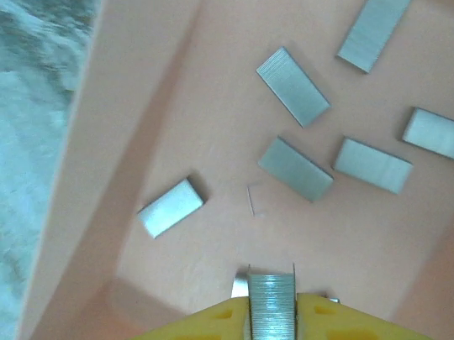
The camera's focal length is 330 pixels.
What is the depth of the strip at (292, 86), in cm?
11.3
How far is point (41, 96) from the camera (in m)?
0.129
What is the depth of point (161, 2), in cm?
10.5
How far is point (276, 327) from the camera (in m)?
0.088
